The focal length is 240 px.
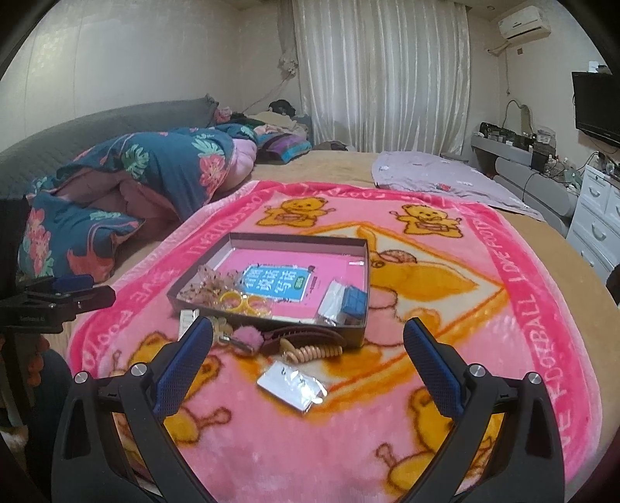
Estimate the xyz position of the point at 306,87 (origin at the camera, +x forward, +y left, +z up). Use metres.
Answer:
(2.300, 0.018, 1.968)

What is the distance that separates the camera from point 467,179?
0.99 meters

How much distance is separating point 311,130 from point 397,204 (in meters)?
2.26

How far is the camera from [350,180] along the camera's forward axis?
0.97m

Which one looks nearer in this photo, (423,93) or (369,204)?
(369,204)

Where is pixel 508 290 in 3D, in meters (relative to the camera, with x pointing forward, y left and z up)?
(0.330, -0.385, -0.070)

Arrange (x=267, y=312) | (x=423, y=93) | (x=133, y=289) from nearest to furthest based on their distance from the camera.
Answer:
(x=267, y=312)
(x=133, y=289)
(x=423, y=93)

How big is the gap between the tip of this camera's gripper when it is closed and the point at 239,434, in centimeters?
17.3

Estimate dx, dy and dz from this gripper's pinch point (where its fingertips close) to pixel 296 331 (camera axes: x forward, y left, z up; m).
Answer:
(0.147, 0.015, -0.056)

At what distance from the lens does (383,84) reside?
6.764ft

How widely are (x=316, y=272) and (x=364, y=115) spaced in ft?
8.48

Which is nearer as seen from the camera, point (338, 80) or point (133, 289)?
point (133, 289)

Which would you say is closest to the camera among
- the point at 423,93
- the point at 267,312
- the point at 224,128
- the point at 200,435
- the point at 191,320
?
the point at 200,435

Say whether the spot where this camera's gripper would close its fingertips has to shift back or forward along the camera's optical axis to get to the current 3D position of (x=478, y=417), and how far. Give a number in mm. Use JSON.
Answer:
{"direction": "back", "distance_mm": 86}

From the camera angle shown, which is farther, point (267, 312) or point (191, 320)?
point (267, 312)

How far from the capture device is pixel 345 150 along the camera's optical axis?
94.88 inches

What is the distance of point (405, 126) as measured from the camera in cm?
228.3

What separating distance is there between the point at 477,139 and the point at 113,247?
10.657 feet

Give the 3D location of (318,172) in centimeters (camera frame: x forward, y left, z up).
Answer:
(111.8, -5.3, 40.1)

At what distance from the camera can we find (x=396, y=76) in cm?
197.1

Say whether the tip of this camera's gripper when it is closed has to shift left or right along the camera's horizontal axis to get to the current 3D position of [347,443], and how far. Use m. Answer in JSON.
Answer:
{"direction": "right", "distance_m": 0.038}

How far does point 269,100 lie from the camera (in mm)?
2440

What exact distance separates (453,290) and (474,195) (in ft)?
2.04

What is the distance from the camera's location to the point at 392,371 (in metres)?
0.25

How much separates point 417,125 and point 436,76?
69.4 centimetres

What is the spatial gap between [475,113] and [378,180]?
2449mm

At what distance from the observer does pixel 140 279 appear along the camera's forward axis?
431 millimetres
